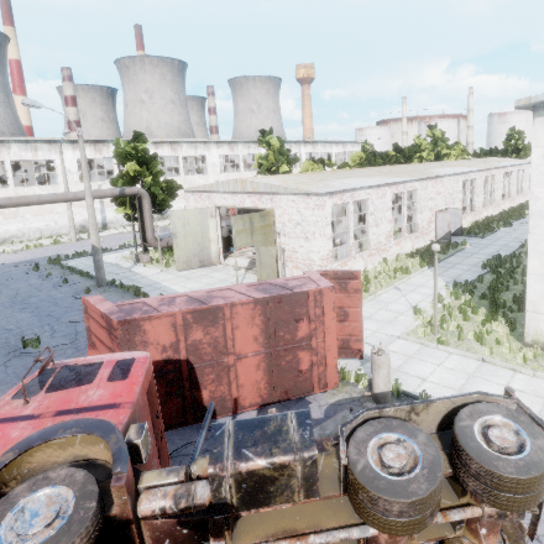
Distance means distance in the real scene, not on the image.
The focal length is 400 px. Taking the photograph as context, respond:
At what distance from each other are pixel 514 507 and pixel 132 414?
5.52m

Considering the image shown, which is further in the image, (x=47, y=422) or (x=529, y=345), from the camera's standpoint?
(x=529, y=345)

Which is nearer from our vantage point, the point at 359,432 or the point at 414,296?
the point at 359,432

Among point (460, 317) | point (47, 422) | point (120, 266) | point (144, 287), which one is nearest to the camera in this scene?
point (47, 422)

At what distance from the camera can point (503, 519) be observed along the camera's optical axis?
5975mm

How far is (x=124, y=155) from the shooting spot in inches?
1154

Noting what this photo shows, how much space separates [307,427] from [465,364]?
8.78 metres

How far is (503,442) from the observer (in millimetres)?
5426

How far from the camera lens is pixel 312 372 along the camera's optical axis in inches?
456

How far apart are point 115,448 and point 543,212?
41.5ft

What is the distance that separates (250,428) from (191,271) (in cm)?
2111

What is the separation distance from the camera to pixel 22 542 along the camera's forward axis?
5.09 m

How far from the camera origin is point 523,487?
5.01 meters

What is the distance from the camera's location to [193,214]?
25.7 metres

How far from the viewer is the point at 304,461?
5.39 metres

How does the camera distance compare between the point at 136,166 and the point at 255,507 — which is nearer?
the point at 255,507

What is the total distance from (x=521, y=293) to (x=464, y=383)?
7468 millimetres

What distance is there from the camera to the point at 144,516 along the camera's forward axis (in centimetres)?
567

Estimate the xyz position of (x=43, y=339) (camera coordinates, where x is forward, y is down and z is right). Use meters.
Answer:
(17.66, 2.57, -9.07)

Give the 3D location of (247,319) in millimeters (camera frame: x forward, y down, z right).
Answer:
(10719, 1183, -569)

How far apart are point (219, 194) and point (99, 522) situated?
21625mm

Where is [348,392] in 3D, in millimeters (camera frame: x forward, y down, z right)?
(11684, 3400, 2247)

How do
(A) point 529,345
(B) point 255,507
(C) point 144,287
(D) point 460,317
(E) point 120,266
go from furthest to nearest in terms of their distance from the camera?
(E) point 120,266
(C) point 144,287
(D) point 460,317
(A) point 529,345
(B) point 255,507
